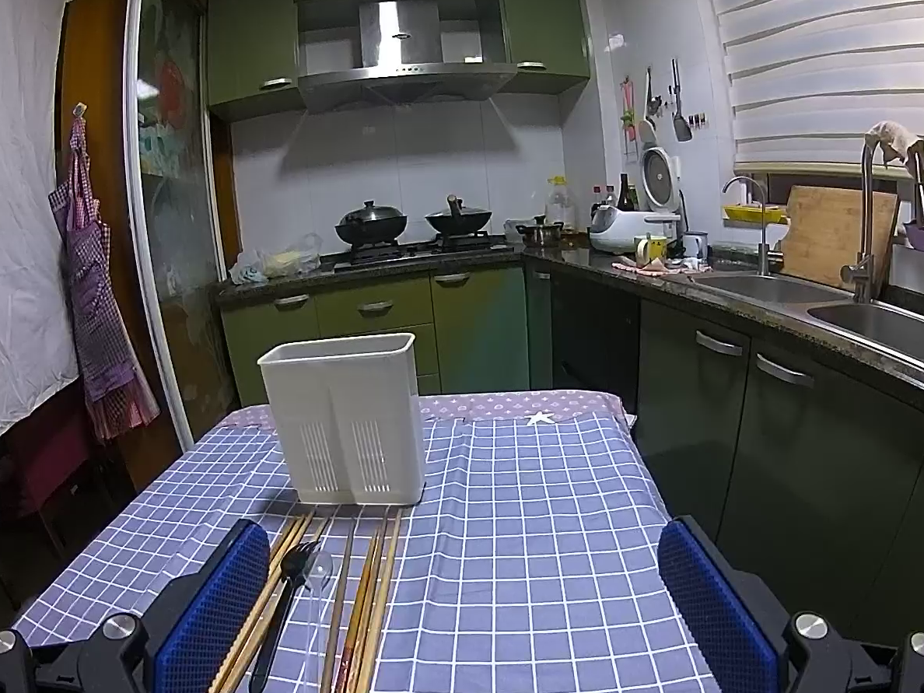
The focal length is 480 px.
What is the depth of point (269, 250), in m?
2.206
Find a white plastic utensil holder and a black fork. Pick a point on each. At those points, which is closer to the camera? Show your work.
White plastic utensil holder: at (346, 415), depth: about 42.9 cm
Black fork: at (274, 636), depth: about 30.8 cm
Compare the depths: 30.8 < 42.9
Answer: black fork
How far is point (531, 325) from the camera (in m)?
1.988
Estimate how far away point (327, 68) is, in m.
1.948
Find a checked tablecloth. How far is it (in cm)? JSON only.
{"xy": [540, 580], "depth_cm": 35.1}
